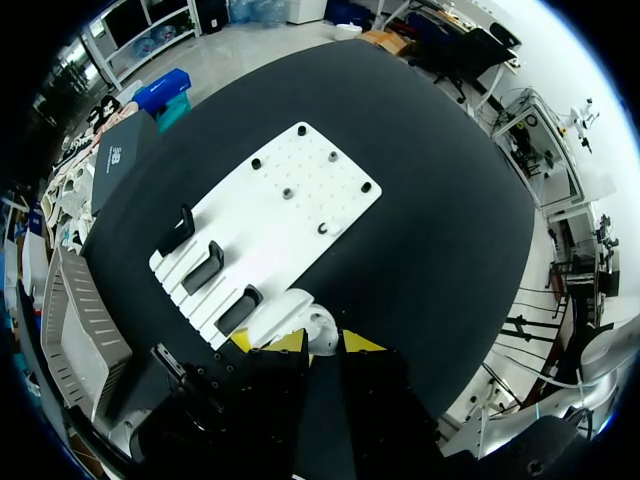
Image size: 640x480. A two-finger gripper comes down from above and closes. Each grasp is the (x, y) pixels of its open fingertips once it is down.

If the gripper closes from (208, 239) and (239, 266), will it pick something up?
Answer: Yes

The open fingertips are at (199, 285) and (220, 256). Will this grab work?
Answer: No

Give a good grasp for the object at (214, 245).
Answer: [[198, 258], [221, 284]]

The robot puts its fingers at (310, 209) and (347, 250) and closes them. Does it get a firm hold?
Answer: Yes

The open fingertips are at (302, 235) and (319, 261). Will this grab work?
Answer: No

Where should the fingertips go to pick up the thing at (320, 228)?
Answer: [[313, 218], [342, 240]]

